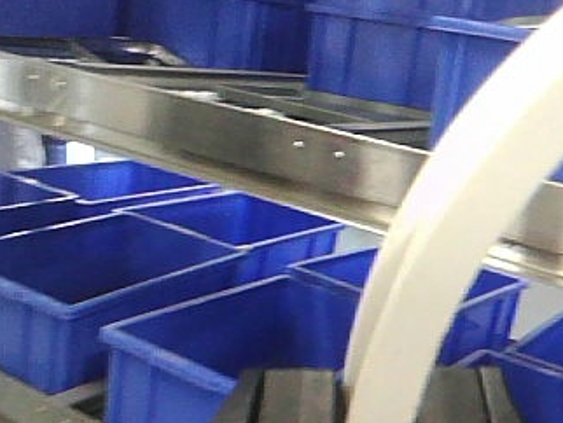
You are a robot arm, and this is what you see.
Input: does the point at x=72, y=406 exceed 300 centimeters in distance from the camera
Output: No
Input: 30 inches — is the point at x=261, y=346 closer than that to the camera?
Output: No
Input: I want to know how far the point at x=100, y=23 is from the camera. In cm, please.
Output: About 183.1 centimeters
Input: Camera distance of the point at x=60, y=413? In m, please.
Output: About 1.556 meters
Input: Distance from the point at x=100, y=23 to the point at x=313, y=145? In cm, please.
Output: About 106.9 centimeters
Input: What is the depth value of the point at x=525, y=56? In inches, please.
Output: About 3.4 inches
